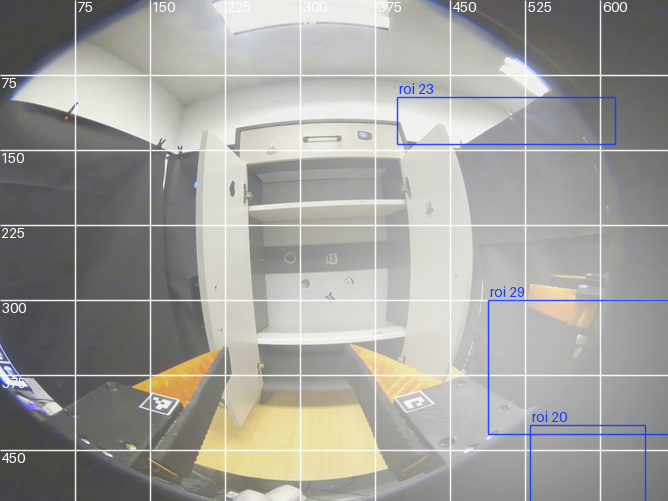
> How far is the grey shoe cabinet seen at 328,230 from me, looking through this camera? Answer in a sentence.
The grey shoe cabinet seen at 328,230 lies at roughly 81.4cm from the camera.
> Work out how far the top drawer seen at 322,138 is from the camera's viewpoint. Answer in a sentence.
Along the camera's viewing axis, the top drawer seen at 322,138 is 60.1cm out.
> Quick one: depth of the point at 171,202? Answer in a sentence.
Seen from the camera, the point at 171,202 lies at a depth of 98.5cm.
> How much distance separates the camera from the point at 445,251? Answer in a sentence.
The estimated depth of the point at 445,251 from the camera is 44.3cm.
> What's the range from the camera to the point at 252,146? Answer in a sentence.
The point at 252,146 sits 58.3cm from the camera.
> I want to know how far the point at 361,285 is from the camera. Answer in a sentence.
The point at 361,285 appears at a camera distance of 83.9cm.
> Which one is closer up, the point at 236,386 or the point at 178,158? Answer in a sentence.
The point at 236,386 and the point at 178,158 differ in depth, and the closer of them is the point at 236,386.
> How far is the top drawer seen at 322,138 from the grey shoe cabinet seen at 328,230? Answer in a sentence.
The Euclidean distance from the top drawer seen at 322,138 to the grey shoe cabinet seen at 328,230 measures 36.7cm.
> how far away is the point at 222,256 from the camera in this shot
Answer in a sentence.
The depth at the point at 222,256 is 40.0cm.
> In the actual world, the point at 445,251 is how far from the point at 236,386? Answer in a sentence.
distance from the point at 445,251 to the point at 236,386 is roughly 57.3cm
